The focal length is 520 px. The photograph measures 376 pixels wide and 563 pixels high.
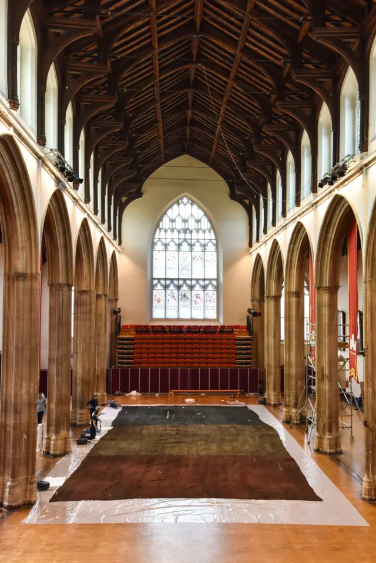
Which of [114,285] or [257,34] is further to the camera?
[114,285]

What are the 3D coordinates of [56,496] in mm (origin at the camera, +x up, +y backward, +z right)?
(-3846, -9344, -2356)

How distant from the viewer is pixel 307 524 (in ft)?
27.2

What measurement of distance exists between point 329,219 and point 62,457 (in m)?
8.36

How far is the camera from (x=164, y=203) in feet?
81.1

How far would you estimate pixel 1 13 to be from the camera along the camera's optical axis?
787 centimetres

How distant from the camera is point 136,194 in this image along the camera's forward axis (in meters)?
24.4

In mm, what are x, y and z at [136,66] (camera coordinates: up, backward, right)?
(5821, -14180, -1409)

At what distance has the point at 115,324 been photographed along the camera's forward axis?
76.2ft

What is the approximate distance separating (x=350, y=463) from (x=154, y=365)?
1227cm

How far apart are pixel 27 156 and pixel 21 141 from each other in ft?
1.42

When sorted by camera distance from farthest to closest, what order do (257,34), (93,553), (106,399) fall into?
(106,399) > (257,34) > (93,553)

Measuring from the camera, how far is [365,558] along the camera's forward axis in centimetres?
715

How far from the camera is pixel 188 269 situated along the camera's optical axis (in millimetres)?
24938

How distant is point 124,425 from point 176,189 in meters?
12.7

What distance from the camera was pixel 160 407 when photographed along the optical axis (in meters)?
18.8

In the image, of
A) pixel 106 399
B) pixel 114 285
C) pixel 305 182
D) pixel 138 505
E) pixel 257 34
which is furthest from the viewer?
pixel 114 285

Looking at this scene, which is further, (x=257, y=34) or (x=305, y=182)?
(x=305, y=182)

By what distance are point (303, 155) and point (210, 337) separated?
1024 centimetres

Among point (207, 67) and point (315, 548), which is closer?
point (315, 548)

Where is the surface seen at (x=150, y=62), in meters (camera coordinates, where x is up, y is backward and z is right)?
(6.03, -14.42, -1.03)

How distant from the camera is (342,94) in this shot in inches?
461

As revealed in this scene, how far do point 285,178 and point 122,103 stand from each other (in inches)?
221
